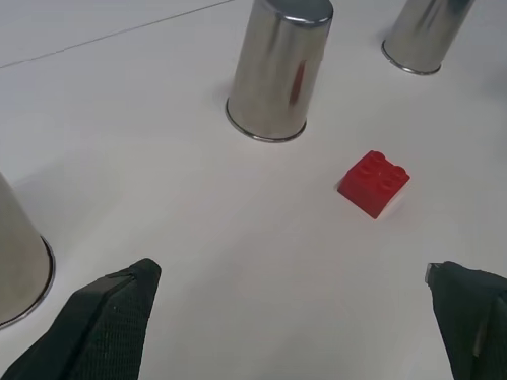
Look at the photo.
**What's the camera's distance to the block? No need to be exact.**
10 inches

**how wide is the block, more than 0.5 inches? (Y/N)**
Y

